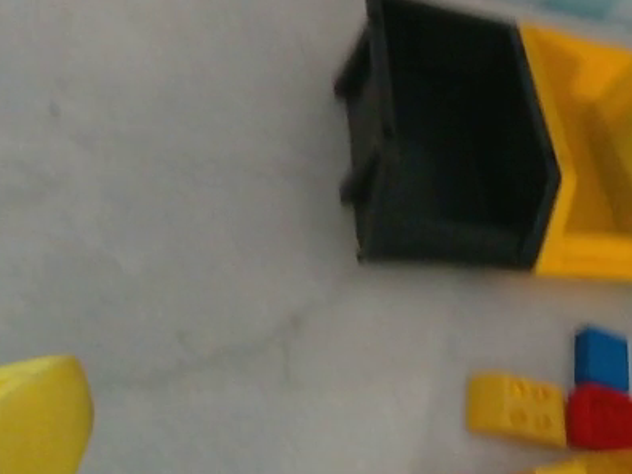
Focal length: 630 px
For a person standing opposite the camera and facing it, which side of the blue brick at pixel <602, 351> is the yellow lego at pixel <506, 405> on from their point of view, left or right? right
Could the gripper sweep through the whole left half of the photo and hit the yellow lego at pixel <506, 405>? no
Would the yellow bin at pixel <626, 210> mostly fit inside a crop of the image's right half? yes
